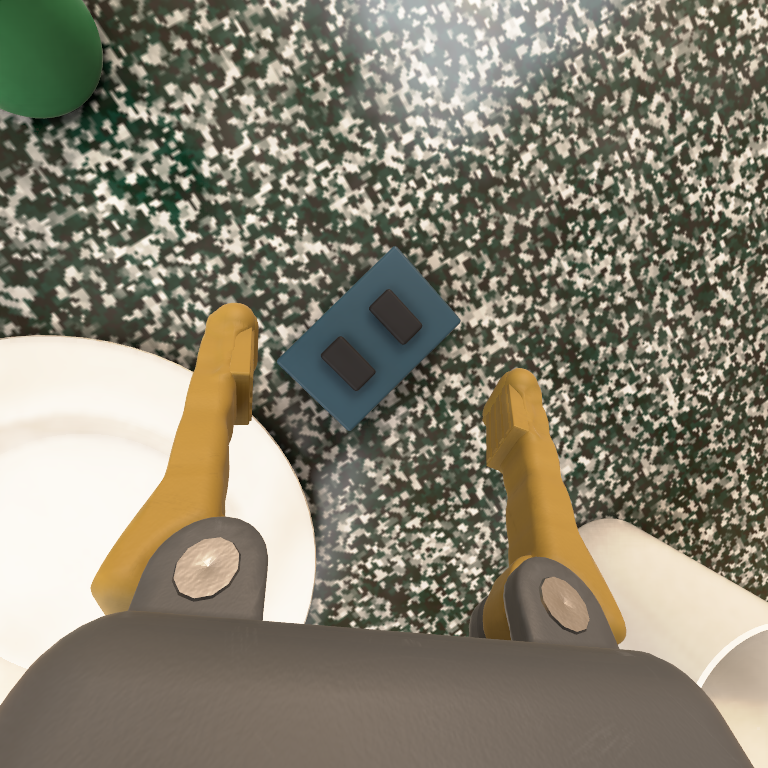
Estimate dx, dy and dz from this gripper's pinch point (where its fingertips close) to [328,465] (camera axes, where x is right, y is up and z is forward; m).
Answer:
(-0.035, -0.061, 0.067)

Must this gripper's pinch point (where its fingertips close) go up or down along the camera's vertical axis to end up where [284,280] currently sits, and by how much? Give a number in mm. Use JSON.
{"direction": "up", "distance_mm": 54}

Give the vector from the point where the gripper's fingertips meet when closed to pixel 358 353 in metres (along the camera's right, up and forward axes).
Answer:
(-0.013, 0.008, 0.033)

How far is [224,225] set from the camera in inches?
7.06

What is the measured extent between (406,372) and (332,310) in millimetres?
52

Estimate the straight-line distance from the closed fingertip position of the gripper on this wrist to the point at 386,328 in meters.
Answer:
0.041

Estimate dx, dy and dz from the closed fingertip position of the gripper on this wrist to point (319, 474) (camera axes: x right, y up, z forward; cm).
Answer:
(-4.1, -6.6, 6.7)

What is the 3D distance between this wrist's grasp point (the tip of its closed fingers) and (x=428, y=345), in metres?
0.050

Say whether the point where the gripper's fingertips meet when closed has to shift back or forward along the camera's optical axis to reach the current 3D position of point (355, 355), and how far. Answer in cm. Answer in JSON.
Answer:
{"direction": "forward", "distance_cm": 3.2}

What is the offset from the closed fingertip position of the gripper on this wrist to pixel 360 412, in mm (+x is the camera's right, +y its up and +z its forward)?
(-12, -24, 40)

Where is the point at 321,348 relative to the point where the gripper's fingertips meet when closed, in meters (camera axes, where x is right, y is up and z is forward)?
(-0.033, 0.011, 0.033)

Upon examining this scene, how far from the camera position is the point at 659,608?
0.535 feet

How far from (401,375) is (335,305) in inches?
2.05

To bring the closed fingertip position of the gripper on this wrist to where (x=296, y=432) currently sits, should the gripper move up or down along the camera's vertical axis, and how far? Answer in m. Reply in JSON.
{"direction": "down", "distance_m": 0.038}

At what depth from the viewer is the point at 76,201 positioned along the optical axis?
169mm

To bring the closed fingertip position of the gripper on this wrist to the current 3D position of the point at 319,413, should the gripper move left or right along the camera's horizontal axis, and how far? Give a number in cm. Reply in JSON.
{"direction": "left", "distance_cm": 4.0}

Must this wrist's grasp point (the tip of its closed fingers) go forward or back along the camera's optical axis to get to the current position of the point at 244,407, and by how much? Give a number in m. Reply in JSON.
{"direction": "back", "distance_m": 0.037}

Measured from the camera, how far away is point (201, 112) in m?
0.172

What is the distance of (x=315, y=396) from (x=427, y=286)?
0.086 m

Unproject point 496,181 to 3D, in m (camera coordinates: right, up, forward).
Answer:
(0.071, 0.127, 0.197)
